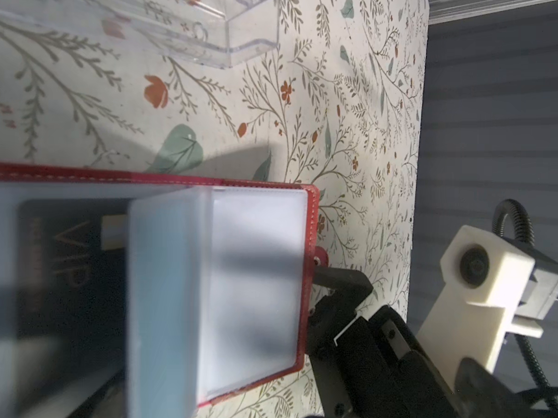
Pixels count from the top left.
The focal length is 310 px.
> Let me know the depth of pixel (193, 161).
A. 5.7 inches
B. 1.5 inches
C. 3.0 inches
A. 5.7 inches
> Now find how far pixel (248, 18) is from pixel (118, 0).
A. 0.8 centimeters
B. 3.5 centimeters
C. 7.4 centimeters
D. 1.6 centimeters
C. 7.4 centimeters
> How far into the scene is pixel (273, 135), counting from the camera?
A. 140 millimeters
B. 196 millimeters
B. 196 millimeters
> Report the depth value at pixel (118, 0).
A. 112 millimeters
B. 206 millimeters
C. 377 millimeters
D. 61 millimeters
A. 112 millimeters
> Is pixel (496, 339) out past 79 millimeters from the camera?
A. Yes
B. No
A. Yes
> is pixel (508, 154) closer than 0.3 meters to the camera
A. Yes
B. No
B. No
